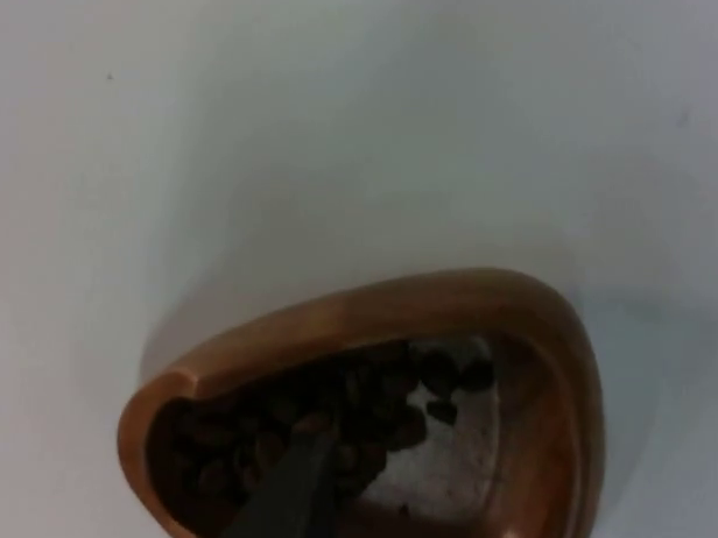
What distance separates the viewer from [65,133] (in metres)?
0.149

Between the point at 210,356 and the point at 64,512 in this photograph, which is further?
the point at 64,512

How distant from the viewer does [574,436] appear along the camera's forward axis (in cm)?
13.5

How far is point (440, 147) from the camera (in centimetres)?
14.8

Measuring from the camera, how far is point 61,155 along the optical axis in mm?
149

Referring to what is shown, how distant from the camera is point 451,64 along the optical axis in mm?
145

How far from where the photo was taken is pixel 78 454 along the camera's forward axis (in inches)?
6.33

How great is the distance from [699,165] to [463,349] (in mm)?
61

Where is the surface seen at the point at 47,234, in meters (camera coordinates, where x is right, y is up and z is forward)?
(-0.066, 0.007, 0.152)

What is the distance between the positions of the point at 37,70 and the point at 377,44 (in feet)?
0.226

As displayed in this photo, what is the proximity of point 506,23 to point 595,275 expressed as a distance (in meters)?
0.055

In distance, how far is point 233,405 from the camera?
14.9 cm

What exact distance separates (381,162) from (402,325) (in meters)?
0.037

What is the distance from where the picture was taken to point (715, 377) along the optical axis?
6.11 inches

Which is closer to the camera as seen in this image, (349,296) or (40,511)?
(349,296)

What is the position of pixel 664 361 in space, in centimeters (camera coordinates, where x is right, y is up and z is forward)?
(6.6, -2.0, 15.5)

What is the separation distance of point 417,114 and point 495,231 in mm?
29

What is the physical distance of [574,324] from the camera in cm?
14.3

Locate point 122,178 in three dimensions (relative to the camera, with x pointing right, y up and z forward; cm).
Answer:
(-4.9, 1.9, 15.0)

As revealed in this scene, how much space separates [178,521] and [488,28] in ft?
0.387

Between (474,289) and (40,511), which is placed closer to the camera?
(474,289)
